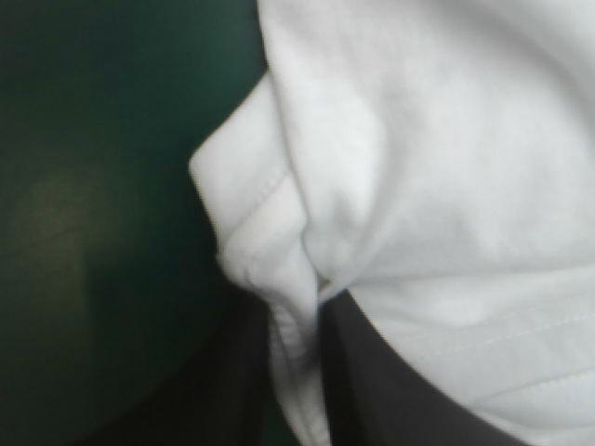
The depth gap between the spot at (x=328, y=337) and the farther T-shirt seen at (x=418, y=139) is 22mm.
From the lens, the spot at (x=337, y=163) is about 118mm away.
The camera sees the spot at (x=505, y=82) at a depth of 124mm.
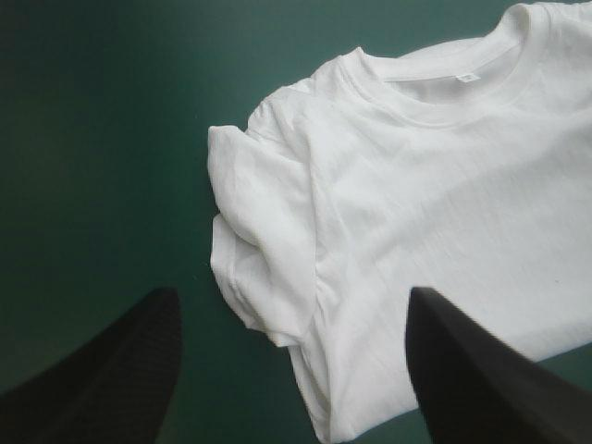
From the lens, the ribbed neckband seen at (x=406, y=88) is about 409mm away.
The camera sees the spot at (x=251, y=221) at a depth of 346mm.
